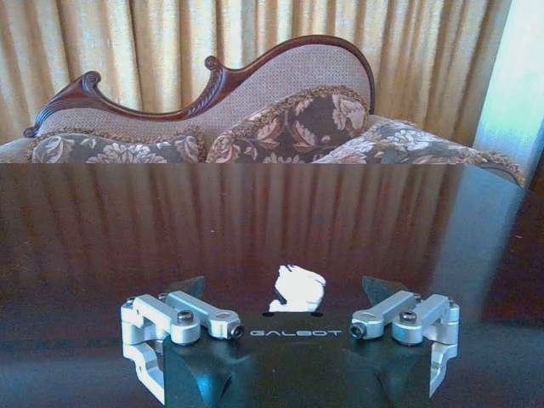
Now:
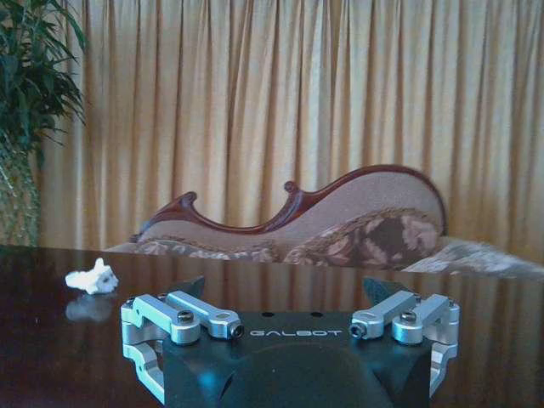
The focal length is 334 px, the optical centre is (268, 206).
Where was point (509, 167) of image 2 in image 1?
[437, 39]
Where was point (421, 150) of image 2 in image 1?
[354, 17]
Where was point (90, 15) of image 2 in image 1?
out of view
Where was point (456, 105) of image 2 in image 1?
out of view
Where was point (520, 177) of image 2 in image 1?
[445, 49]
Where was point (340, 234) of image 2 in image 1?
[269, 116]
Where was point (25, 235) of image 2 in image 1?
out of view
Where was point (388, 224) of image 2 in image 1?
[319, 104]
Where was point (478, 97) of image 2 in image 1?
out of view
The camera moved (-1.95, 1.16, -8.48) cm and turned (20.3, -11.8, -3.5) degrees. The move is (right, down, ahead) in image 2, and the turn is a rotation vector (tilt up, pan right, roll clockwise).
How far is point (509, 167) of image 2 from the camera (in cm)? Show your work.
In image 1: (437, 39)
Lens distortion: small
Without the rotation = (437, 39) rotated by (-20.3, 11.8, 3.5) degrees = (517, 170)
Disparity in x = 517 - 509 = 8 px, too small to triangulate
Depth by eye ≈ 211.9 cm
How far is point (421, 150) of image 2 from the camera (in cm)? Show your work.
In image 1: (354, 17)
Lens distortion: small
Without the rotation = (354, 17) rotated by (-20.3, 11.8, 3.5) degrees = (425, 151)
Disparity in x = 425 - 421 = 4 px, too small to triangulate
Depth by eye ≈ 222.6 cm
